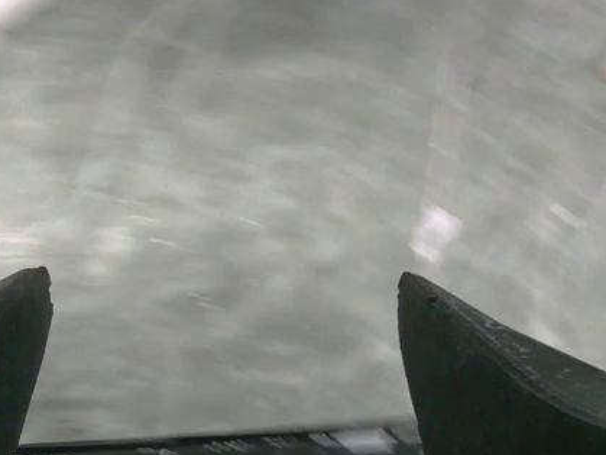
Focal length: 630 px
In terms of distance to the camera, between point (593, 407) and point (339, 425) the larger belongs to point (339, 425).
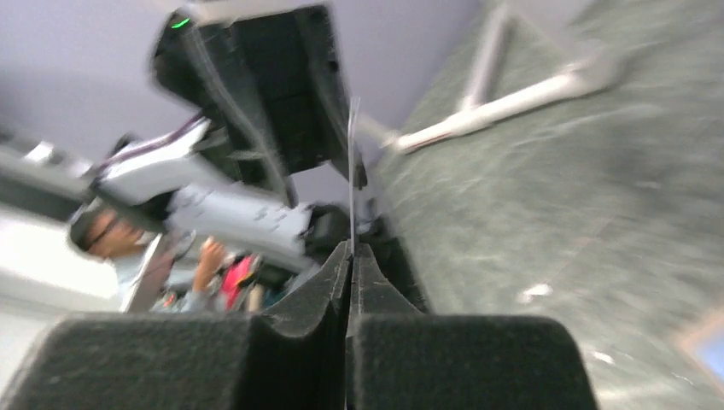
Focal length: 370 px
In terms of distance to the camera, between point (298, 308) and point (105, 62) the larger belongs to point (105, 62).
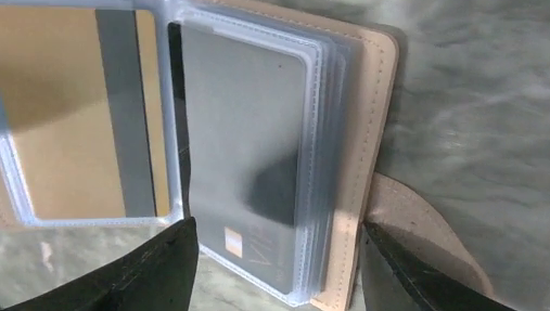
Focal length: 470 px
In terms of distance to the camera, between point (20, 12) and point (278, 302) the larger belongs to point (278, 302).
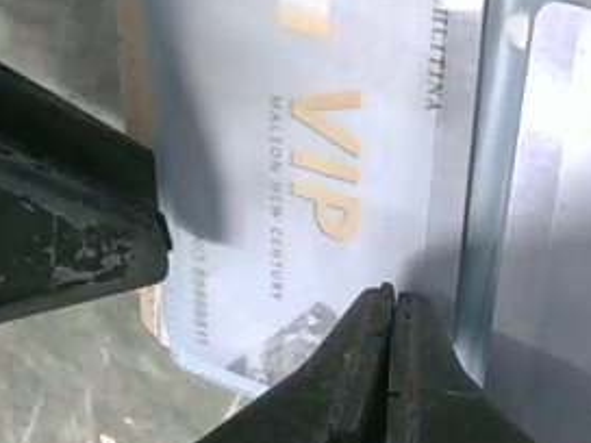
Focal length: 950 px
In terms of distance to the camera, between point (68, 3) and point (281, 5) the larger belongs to point (68, 3).
